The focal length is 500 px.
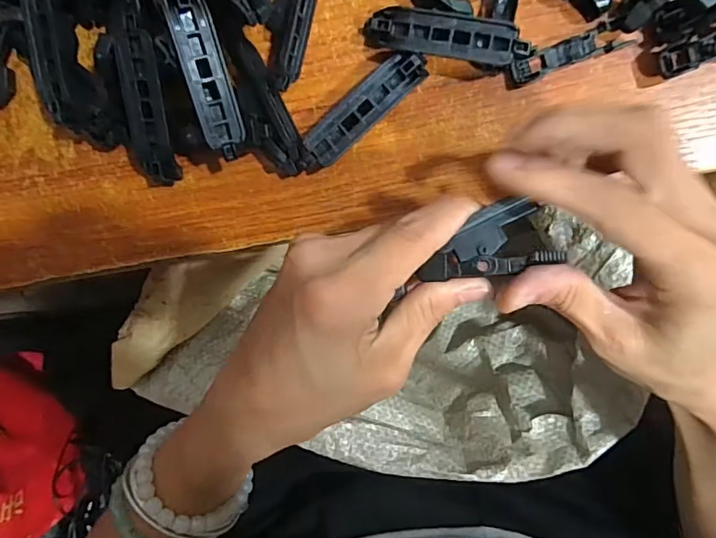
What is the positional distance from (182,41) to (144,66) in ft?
0.105

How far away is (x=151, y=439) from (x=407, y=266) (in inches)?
6.54

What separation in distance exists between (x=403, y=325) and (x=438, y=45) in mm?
132

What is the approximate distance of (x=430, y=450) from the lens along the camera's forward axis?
1.075ft

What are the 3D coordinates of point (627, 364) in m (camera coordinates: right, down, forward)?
(0.101, 0.036, 0.184)

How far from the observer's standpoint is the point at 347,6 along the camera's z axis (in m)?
0.247

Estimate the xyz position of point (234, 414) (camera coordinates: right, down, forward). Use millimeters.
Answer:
(-48, 57, 194)

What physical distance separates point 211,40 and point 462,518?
1.046 feet

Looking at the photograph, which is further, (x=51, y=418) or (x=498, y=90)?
(x=51, y=418)

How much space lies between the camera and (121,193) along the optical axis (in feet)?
0.886

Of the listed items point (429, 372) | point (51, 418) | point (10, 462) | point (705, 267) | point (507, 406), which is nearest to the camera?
point (705, 267)

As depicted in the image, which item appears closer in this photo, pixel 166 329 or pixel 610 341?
pixel 610 341

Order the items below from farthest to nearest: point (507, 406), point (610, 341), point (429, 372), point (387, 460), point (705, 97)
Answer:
point (429, 372) > point (507, 406) > point (387, 460) > point (705, 97) > point (610, 341)

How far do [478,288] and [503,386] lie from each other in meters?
0.207

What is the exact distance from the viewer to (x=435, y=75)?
246mm

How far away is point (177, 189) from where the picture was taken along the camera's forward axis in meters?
0.265

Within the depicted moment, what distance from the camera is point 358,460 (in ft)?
1.052

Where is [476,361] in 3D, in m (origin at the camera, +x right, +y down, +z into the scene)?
(0.096, 0.074, 0.396)

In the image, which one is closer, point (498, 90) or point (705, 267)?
point (705, 267)

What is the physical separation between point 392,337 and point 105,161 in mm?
190

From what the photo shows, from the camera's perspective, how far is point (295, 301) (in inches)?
6.53

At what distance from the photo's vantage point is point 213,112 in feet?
0.744

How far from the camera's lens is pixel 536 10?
0.238m
